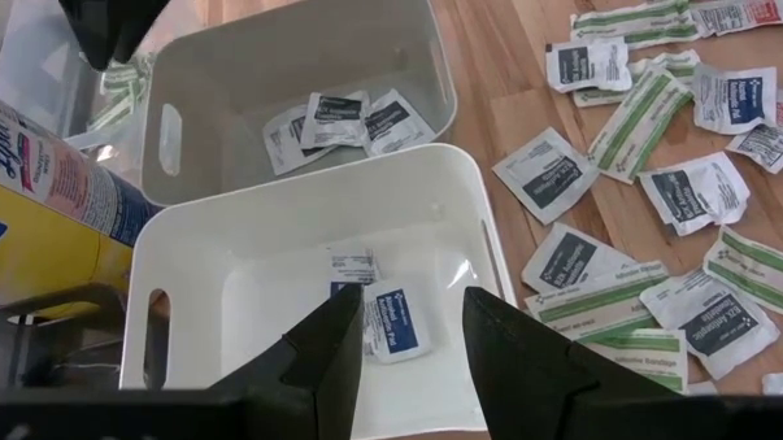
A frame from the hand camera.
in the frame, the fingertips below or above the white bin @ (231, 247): below
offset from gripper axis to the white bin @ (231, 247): left 113 mm, then down 48 mm
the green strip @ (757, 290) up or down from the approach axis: down
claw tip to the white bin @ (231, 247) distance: 208 mm
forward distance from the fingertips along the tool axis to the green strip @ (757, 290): 112 mm
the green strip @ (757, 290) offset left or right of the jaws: right 198 mm
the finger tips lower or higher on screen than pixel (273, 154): lower
